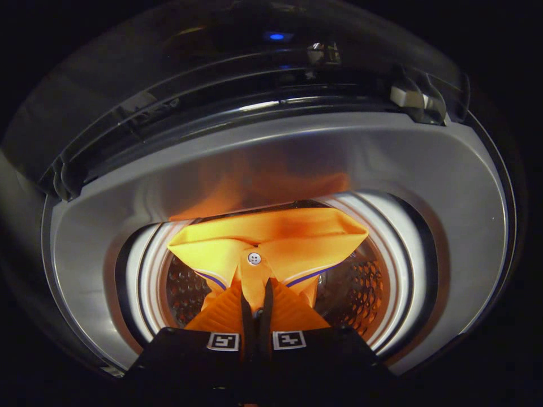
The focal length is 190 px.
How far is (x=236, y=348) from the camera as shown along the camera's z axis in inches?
2.01

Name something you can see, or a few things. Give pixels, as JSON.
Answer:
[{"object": "lid", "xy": [206, 73]}, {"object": "orange garment", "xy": [268, 237]}]

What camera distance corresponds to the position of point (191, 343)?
0.049 meters

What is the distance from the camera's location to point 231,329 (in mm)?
72

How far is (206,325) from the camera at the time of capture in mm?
71
